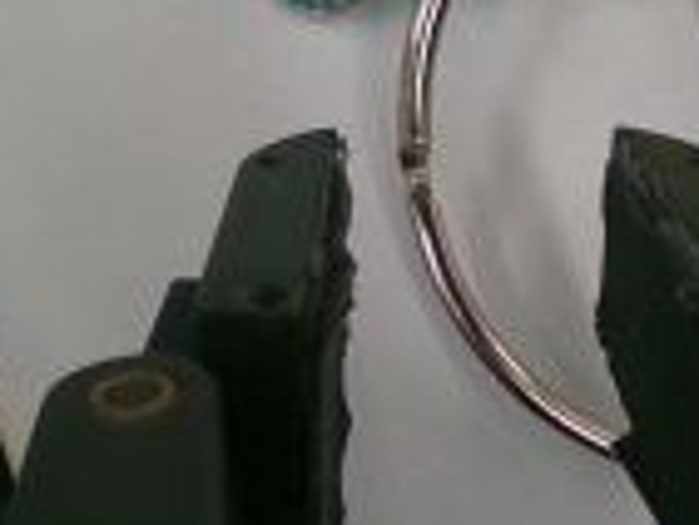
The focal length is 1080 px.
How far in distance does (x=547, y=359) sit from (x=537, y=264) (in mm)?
12

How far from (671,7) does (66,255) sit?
0.285ft

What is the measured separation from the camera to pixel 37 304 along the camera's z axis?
0.150 m

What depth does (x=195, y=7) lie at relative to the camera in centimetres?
14.4

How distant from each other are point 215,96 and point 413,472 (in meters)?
0.056

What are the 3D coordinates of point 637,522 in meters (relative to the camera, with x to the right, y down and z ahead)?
(0.037, 0.033, 0.140)

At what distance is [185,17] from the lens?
0.473 ft

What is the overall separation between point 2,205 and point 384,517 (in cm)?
6.7

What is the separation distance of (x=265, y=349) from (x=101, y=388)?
1.1 centimetres

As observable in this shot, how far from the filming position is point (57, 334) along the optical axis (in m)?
0.150

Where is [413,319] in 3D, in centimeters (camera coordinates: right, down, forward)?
(0.9, 0.7, 14.2)

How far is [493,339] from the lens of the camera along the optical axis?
0.134 metres

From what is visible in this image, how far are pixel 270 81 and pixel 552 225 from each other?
0.042 metres

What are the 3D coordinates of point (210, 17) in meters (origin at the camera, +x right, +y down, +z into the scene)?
(-0.019, -0.033, 0.144)

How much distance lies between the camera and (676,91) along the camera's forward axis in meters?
0.135

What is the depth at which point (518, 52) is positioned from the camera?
13.7 centimetres

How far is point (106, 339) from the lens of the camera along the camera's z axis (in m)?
0.149

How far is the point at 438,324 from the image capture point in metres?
0.142
